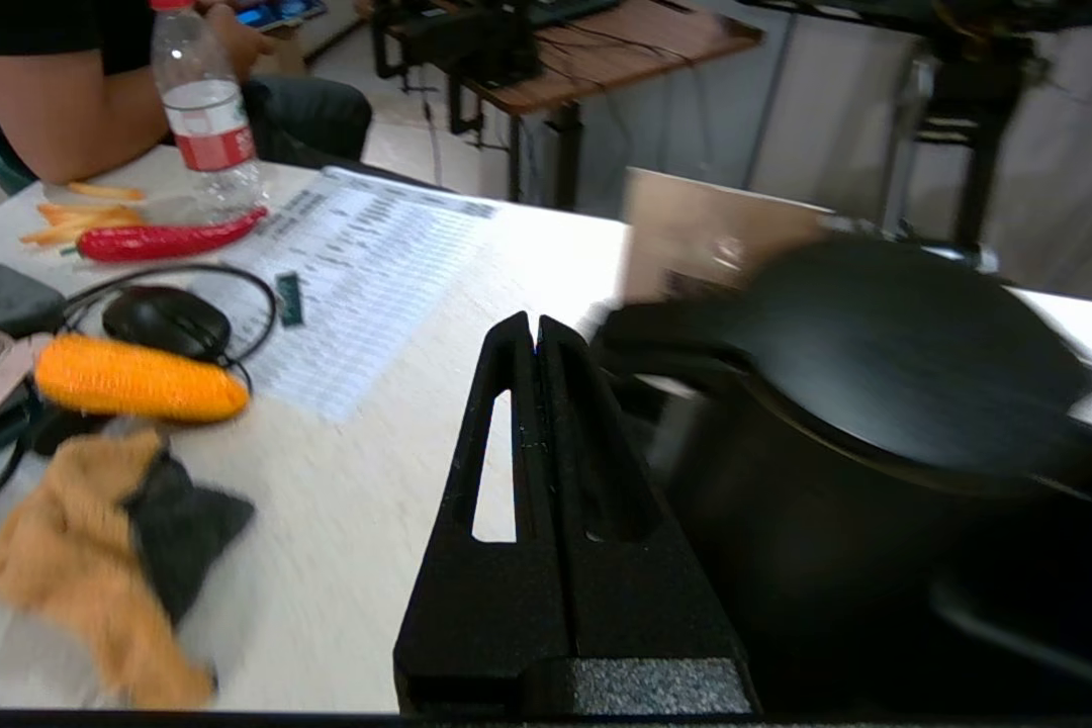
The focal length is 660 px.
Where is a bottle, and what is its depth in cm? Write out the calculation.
Pixel: (195, 77)
Opposite edges: (167, 116), (241, 93)
Size in the image = √((241 − 167)² + (116 − 93)²) = 77 px
Real size ≈ 6.2 cm
Depth = focal length × real size / size in the image = 660 × 6.2 / 77 = 53.1 cm
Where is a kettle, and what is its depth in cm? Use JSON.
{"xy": [892, 382], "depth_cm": 20.8}
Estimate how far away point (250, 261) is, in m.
0.59
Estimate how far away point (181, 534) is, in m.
0.36
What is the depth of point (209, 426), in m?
0.45
